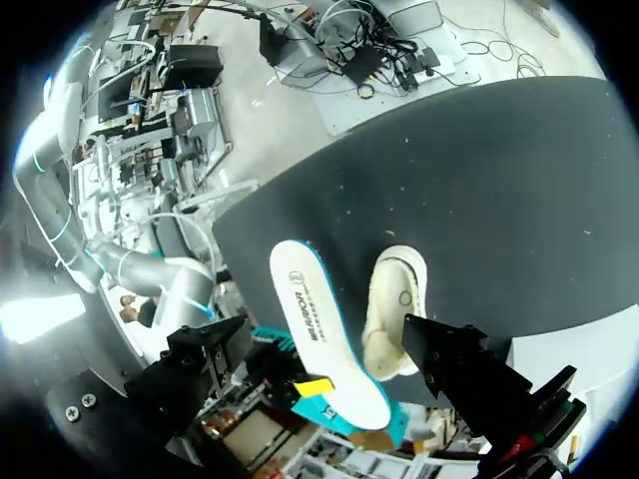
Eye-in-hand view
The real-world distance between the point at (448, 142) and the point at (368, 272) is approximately 0.245m.
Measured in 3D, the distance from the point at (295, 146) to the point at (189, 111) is 1.147m.
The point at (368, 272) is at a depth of 0.358m.
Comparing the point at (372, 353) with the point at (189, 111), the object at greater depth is the point at (189, 111).
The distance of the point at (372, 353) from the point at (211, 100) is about 2.181m.
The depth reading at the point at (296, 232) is 0.423m.
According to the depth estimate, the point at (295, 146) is 1.213m from the camera.
